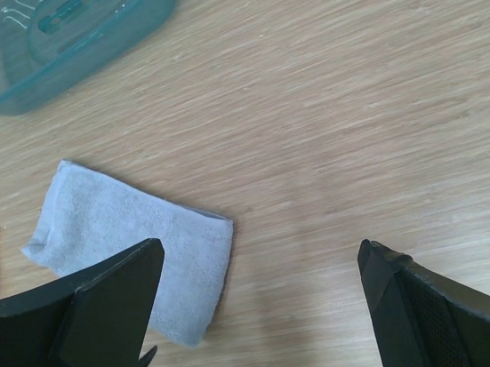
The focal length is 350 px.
1. The grey towel at (95, 215) within 18 cm of the fingers' ends? Return a boolean.
false
